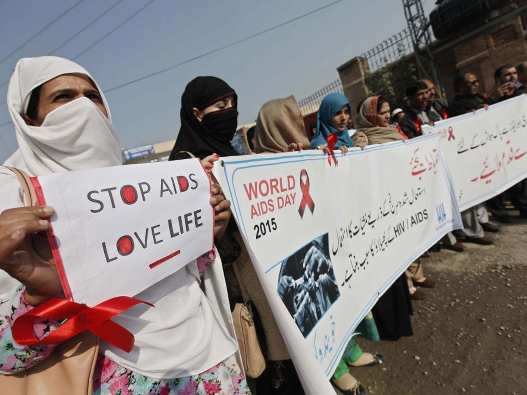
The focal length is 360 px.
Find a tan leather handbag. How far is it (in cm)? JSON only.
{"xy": [247, 333], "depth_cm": 102.3}
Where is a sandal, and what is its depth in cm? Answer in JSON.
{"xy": [373, 363], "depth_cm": 167.5}
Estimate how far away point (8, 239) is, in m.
0.59
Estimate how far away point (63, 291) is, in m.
0.66
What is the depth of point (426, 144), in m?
2.19
